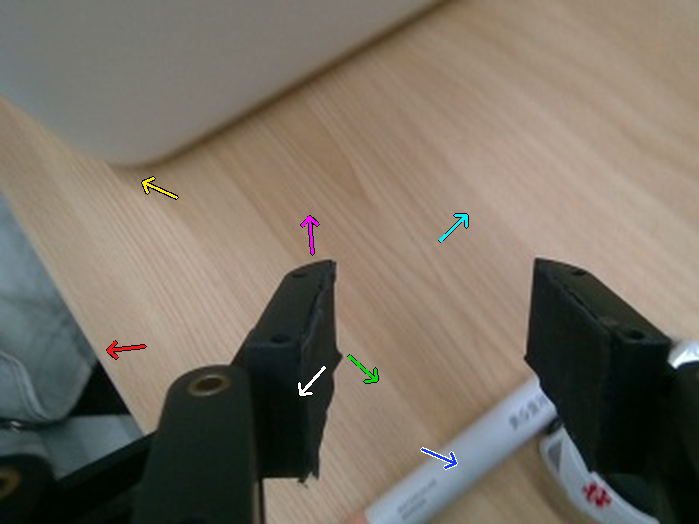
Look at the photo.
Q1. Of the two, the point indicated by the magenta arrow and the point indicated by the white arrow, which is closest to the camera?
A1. point indicated by the white arrow

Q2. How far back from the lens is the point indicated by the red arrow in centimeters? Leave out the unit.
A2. 19.5

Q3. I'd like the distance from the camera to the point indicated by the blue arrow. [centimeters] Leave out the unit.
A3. 15.7

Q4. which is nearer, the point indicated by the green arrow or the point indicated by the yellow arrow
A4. point indicated by the green arrow

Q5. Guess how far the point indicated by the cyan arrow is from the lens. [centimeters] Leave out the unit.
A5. 19.4

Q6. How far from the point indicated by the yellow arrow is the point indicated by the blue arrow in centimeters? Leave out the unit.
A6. 17.3

